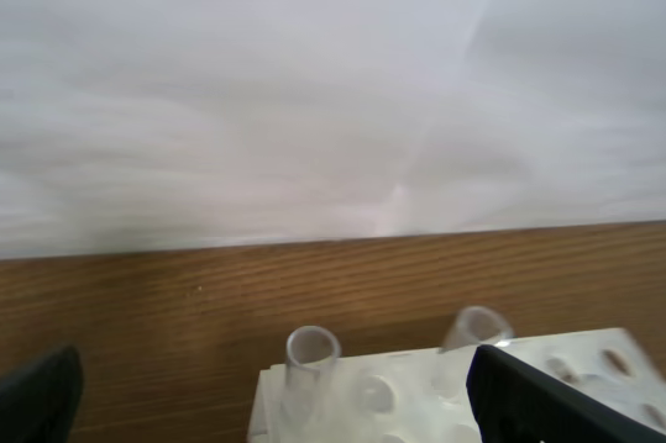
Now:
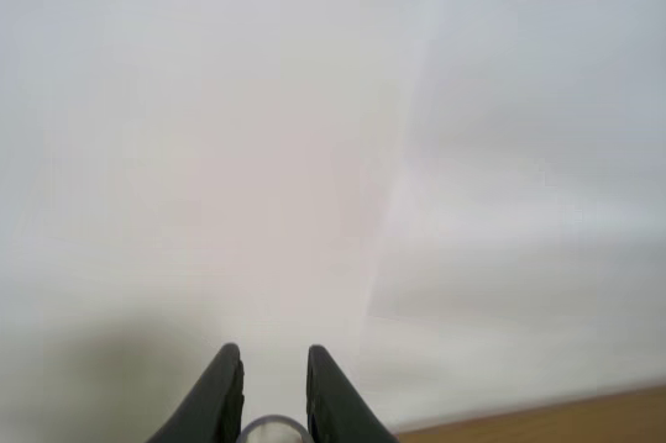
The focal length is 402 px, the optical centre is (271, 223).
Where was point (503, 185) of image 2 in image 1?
out of view
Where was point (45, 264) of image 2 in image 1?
out of view
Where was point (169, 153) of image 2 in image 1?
out of view
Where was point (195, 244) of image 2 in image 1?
out of view
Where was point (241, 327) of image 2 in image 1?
[295, 27]
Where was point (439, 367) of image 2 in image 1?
[527, 141]
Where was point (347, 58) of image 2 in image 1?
out of view
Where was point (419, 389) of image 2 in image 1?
[493, 170]
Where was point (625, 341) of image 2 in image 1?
out of view
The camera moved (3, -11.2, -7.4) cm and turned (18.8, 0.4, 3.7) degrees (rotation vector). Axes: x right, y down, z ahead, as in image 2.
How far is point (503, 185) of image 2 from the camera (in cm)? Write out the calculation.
In image 1: out of view, so can't triangulate
Depth by eye ≈ 29.9 cm
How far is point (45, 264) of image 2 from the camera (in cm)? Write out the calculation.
In image 1: out of view, so can't triangulate
Depth by eye ≈ 25.3 cm
